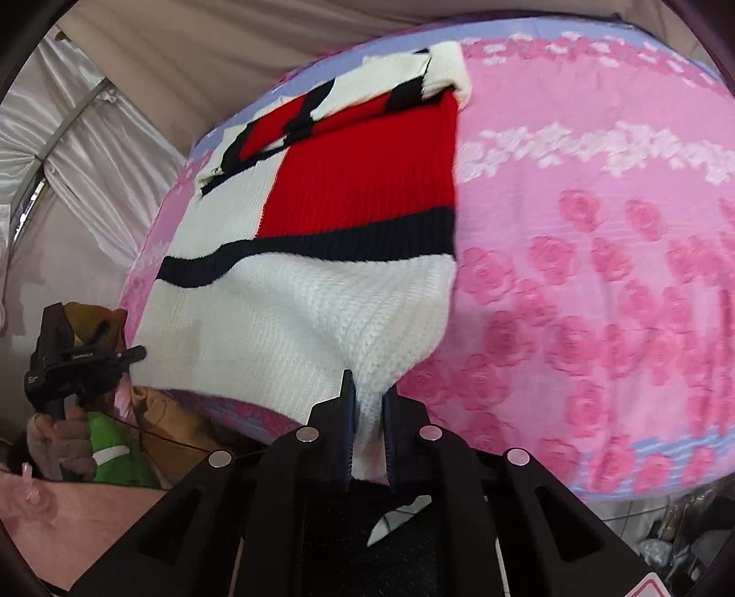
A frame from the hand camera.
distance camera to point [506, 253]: 17.4cm
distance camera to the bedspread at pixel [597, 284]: 13.4cm
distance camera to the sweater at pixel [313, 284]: 17.0cm
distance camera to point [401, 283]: 16.5cm
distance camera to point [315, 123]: 31.3cm
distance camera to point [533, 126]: 19.0cm
